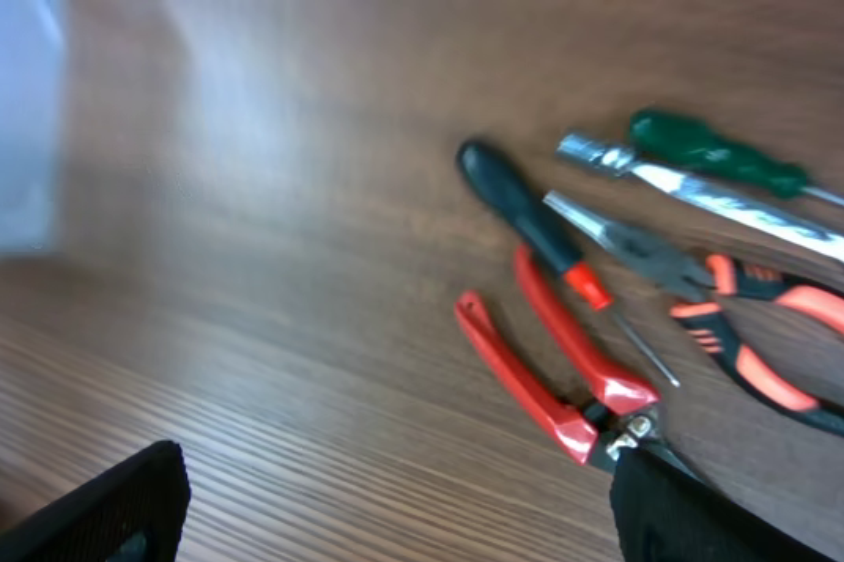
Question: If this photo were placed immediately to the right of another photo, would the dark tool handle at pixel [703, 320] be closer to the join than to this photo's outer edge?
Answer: No

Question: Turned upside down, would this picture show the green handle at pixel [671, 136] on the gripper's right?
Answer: No

